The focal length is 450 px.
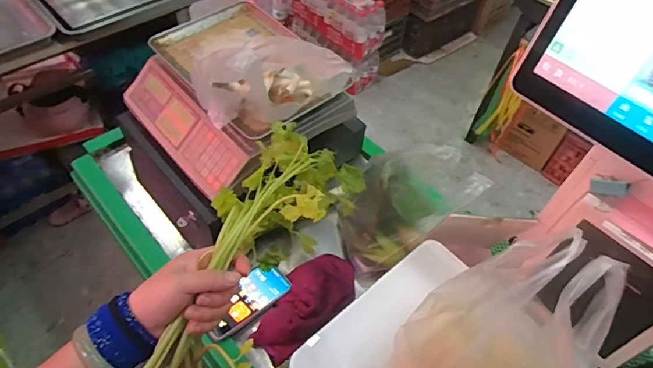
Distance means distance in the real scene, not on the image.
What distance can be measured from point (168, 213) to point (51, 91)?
0.964 metres

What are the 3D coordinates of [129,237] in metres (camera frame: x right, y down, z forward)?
(-0.493, 0.135, 1.119)

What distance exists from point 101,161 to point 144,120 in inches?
6.52

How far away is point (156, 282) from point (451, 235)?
0.374 metres

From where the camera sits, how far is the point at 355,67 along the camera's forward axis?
238.4 centimetres

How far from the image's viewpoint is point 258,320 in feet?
2.419

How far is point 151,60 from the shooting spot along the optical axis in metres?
0.877

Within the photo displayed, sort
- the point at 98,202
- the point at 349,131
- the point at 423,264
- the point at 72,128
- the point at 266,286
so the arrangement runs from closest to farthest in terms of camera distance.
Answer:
the point at 423,264, the point at 266,286, the point at 349,131, the point at 98,202, the point at 72,128

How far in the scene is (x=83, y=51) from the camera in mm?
1329

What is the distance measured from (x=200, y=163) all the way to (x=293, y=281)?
0.263 meters

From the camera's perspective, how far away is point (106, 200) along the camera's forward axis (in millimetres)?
1019

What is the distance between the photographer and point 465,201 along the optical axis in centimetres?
75.3

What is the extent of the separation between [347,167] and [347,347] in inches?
11.27

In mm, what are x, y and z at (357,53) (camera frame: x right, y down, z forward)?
(161, -689, 2356)

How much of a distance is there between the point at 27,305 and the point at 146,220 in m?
1.056

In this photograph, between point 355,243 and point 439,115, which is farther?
point 439,115

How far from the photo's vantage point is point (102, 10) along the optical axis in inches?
49.54

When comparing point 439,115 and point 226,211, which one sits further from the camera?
point 439,115

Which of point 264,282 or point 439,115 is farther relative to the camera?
point 439,115

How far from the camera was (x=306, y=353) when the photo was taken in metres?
0.490

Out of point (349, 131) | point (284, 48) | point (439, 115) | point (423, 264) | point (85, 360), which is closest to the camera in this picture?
point (85, 360)

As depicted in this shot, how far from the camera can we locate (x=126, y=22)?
51.52 inches

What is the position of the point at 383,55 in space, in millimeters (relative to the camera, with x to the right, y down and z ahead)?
(347, -784, 2730)
